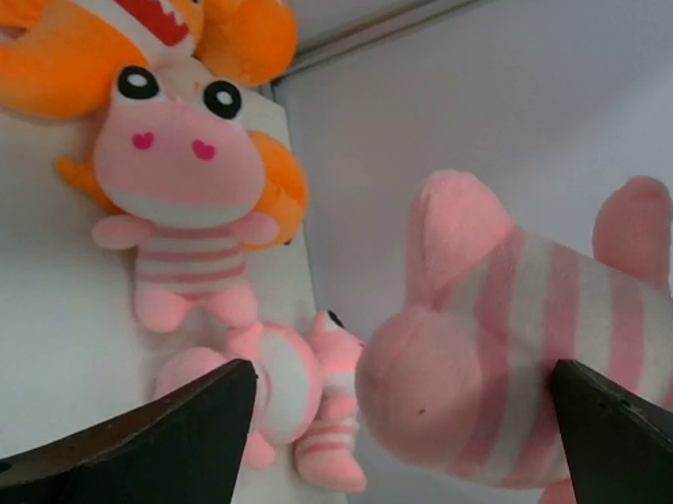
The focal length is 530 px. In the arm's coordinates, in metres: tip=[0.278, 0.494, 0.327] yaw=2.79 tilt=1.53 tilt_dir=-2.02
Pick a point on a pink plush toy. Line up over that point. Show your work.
Pink plush toy: at (503, 303)
Spot straight below the gripper: (402, 369)
Gap right in the image ≈ -0.002 m
Gap up in the image ≈ 0.014 m
Image right, in the arm's axes = (cos(yaw), sin(yaw)) = (cos(2.79), sin(2.79)) = (-0.939, 0.344)
Image up, in the arm's axes = (-sin(yaw), cos(yaw)) = (-0.344, -0.939)
Move = gap right × image right + gap up × image up = -0.002 × (-0.939, 0.344) + 0.014 × (-0.344, -0.939) = (-0.003, -0.014) m
Goal = tip + move = (0.278, 0.494) + (-0.003, -0.014) = (0.275, 0.480) m
Distance to move = √((-0.003)² + (-0.014)²) = 0.014 m
Lined up to begin with (within 0.02 m)? 0.014 < 0.02, so yes
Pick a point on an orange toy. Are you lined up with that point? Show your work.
Orange toy: at (89, 23)
Spot straight below the gripper: (402, 369)
Gap right in the image ≈ -0.029 m
Gap up in the image ≈ 0.302 m
Image right, in the arm's axes = (cos(yaw), sin(yaw)) = (cos(2.79), sin(2.79)) = (-0.939, 0.344)
Image up, in the arm's axes = (-sin(yaw), cos(yaw)) = (-0.344, -0.939)
Move = gap right × image right + gap up × image up = -0.029 × (-0.939, 0.344) + 0.302 × (-0.344, -0.939) = (-0.077, -0.294) m
Goal = tip + move = (0.278, 0.494) + (-0.077, -0.294) = (0.201, 0.200) m
Distance to move = √((-0.077)² + (-0.294)²) = 0.304 m
Lined up (within 0.02 m)? 0.304 ≥ 0.02, so no
